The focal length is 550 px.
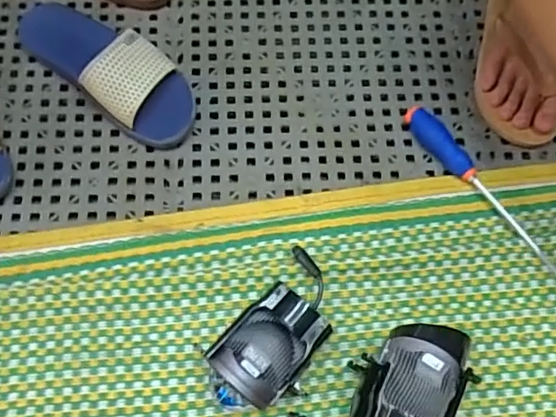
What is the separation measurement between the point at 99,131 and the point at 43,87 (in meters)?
0.10

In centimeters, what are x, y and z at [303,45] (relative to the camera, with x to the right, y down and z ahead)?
(3.3, -21.6, 77.1)

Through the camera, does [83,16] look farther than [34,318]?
Yes

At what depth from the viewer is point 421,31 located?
79.9 centimetres

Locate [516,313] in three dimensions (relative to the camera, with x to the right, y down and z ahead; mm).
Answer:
(268, 120, 634)

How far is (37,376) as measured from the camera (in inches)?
22.26

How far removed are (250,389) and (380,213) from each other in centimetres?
27.4

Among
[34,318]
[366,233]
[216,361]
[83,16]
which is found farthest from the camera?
[83,16]

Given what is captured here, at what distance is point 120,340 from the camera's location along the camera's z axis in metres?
0.59

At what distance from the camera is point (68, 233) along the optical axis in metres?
0.64

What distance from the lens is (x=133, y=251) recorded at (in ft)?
2.08

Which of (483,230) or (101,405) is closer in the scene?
(101,405)

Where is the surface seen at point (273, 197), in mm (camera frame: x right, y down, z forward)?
(-7, -11, 679)

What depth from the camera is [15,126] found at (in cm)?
68.6

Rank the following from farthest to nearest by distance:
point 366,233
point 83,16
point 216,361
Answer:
point 83,16 → point 366,233 → point 216,361

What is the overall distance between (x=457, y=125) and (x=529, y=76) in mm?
99

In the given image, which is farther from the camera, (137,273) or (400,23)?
(400,23)

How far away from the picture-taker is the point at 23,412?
54.9 cm

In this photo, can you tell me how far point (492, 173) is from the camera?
711 millimetres

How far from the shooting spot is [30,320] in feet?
1.92

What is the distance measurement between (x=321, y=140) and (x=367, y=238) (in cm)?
14.2

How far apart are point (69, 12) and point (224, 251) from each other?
400mm

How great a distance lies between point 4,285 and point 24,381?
110mm
